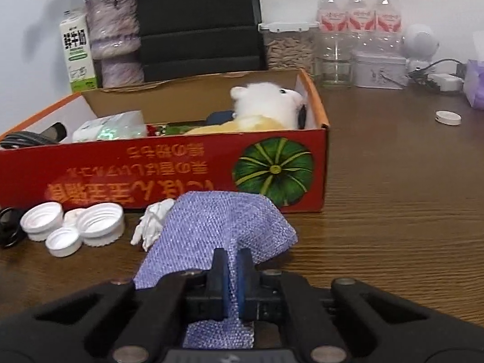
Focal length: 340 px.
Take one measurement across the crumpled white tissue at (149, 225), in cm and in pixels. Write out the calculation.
Actual size: about 3.6 cm
Endpoints: (141, 244), (161, 201)
Size in pixels = sqrt((161 - 141)^2 + (244 - 201)^2) = 47 px
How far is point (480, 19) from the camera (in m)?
0.572
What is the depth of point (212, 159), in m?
0.241
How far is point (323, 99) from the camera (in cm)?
53.7
